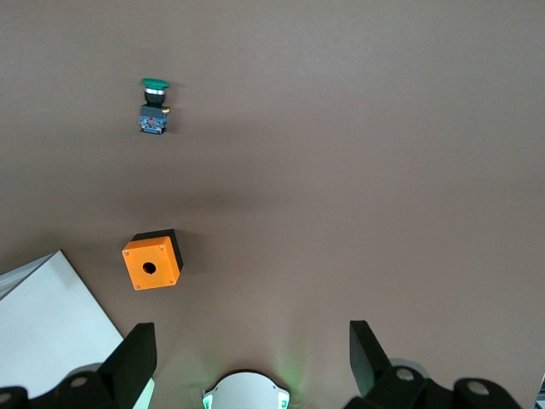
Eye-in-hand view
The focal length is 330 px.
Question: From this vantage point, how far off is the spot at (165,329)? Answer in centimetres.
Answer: Around 66.5 centimetres.

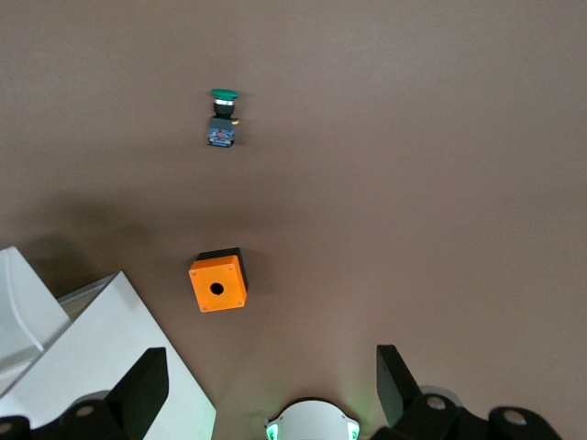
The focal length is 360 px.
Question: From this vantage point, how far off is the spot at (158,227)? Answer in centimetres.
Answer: Around 58.8 centimetres.

